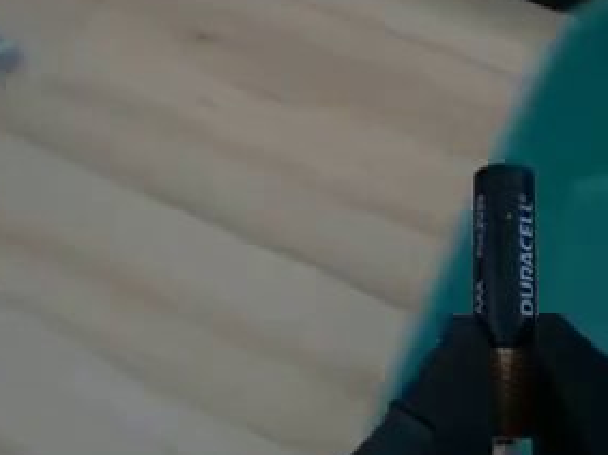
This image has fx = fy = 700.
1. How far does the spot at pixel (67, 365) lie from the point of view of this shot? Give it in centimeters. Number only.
24.7
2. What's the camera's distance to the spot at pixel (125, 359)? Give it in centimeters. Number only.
24.3
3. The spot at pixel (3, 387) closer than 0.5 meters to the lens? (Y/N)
Y
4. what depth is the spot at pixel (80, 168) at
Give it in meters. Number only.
0.274
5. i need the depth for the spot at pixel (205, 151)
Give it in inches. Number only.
10.5
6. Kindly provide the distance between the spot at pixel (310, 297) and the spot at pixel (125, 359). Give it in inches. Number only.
2.5
